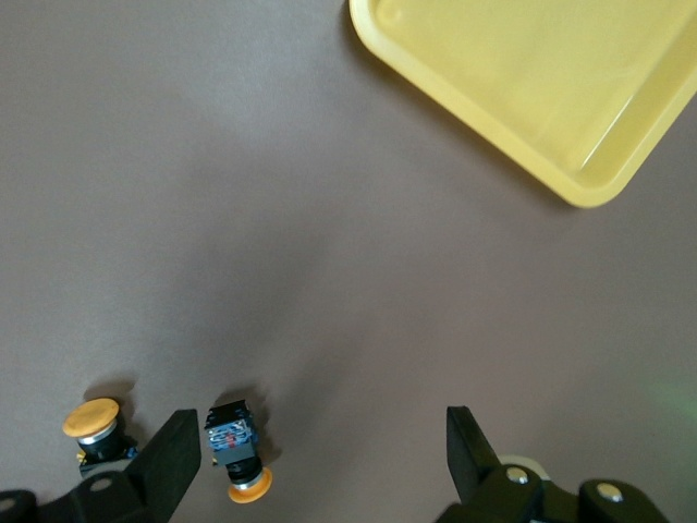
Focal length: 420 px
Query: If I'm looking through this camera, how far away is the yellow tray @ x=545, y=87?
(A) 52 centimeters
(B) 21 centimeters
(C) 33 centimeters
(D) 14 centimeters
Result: (C)
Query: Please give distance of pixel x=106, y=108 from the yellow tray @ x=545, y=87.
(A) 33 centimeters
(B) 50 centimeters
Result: (A)
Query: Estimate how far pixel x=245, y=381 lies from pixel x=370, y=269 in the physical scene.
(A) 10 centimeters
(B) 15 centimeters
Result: (B)
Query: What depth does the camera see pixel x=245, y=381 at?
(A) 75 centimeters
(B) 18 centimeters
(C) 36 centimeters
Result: (C)
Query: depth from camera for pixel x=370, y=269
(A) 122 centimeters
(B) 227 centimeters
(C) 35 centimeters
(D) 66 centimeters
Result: (C)
